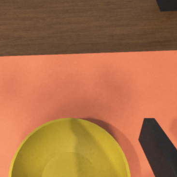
[INFO] delta to the bowl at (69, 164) (gripper frame): right 1 cm, down 13 cm, forward 8 cm
